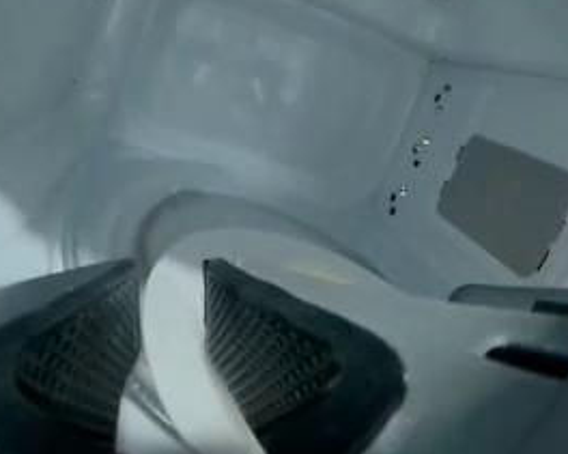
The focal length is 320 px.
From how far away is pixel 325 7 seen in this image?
239 millimetres

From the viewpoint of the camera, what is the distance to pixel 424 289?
0.868ft

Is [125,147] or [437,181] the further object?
[437,181]

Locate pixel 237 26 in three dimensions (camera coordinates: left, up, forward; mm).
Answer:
(31, 166, 239)

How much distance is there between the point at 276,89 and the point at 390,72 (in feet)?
0.37

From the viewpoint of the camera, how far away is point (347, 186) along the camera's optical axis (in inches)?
13.64

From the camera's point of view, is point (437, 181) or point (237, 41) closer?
point (237, 41)

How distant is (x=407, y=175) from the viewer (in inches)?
12.68

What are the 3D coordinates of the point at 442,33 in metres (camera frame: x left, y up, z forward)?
(-0.137, 0.141, 0.233)

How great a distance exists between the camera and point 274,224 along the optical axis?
0.850 ft

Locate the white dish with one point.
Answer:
(192, 422)

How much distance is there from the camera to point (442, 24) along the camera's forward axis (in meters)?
0.22

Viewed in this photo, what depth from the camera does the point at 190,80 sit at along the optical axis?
9.99 inches

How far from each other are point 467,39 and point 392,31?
0.06 meters

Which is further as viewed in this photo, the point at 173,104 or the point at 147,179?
the point at 173,104

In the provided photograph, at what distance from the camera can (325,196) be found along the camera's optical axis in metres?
0.34

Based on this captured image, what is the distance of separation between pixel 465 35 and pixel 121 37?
0.886 ft

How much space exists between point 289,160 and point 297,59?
97mm
